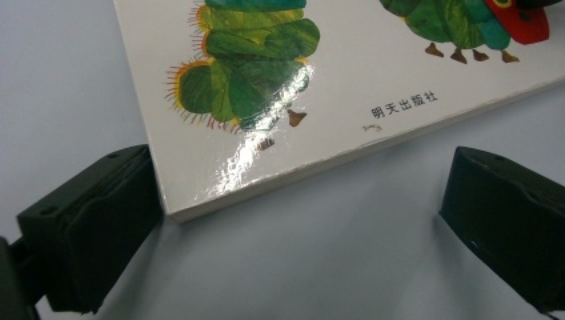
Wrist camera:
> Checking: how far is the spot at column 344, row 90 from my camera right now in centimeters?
about 9.1 cm
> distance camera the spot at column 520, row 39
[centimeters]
about 10.4 cm
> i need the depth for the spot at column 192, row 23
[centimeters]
about 9.2 cm
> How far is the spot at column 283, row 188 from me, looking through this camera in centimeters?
about 10.0 cm
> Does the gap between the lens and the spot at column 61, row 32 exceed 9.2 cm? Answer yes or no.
yes
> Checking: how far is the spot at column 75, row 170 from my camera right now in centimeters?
about 9.9 cm
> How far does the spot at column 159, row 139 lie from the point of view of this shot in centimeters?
about 8.0 cm
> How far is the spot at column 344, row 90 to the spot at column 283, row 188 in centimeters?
about 3.8 cm
